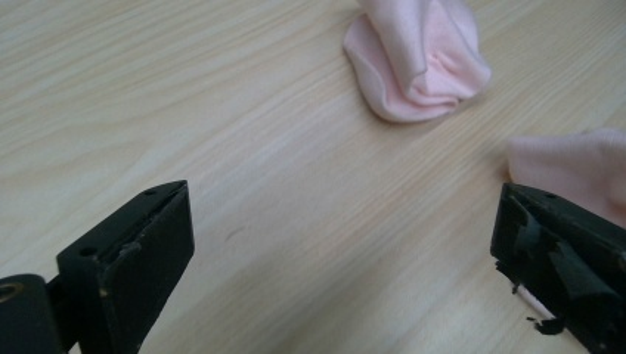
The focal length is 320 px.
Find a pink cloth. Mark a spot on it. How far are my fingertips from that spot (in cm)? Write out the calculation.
Where the fingertips would meet: at (340, 198), depth ≈ 11.4 cm
Pink cloth: at (422, 70), depth ≈ 14.2 cm
Ahead = object depth - fingertip depth = 14.2 - 11.4 = 2.8 cm
Right of the fingertips ≈ 3.9 cm
Down from the fingertips ≈ -5.5 cm
Distance = √(ahead² + right² + down²) = √(2.8² + 3.9² + (-5.5)²) = 7.3 cm
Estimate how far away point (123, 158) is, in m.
0.142
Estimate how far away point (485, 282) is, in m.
0.137
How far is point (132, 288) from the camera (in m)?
0.063
